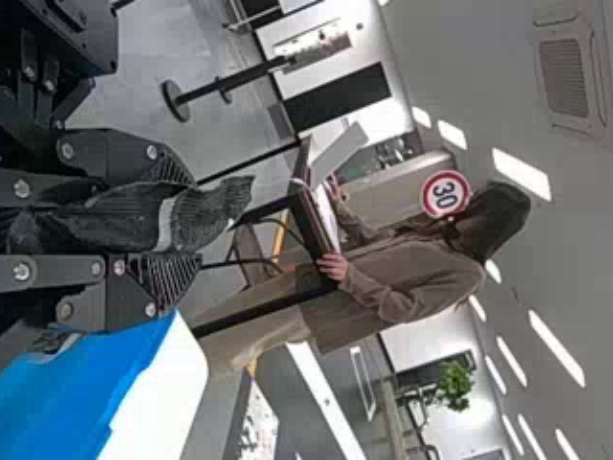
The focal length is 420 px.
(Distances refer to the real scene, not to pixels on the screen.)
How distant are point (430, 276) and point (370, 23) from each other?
6469mm

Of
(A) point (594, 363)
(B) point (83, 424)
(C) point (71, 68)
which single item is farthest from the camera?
(A) point (594, 363)

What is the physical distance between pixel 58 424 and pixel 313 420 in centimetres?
353.6

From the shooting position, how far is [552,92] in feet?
10.376

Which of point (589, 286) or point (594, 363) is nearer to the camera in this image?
point (589, 286)

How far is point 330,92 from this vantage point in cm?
680.6

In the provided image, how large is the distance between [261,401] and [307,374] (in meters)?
1.254

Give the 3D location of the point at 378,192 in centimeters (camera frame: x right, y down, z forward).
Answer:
(99.5, -51.4, 568.5)

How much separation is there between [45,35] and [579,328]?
516.4cm

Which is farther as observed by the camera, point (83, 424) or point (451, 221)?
point (451, 221)

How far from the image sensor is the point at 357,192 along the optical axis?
5696mm

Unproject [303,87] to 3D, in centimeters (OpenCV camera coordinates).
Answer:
(-3.9, -235.4, 685.3)

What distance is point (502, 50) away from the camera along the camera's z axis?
3793 millimetres

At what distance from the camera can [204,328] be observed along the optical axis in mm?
1408

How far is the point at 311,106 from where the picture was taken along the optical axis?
6.838m

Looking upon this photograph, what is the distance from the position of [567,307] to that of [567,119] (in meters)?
2.268

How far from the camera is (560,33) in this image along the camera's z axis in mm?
2826

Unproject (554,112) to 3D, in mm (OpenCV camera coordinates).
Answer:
(2014, -958, 3234)

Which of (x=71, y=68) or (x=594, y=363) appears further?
(x=594, y=363)

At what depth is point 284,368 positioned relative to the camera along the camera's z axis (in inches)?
135.09

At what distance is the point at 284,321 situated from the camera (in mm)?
1433

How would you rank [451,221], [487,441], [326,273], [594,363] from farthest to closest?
[487,441] > [594,363] > [451,221] > [326,273]

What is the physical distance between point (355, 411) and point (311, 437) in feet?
6.846
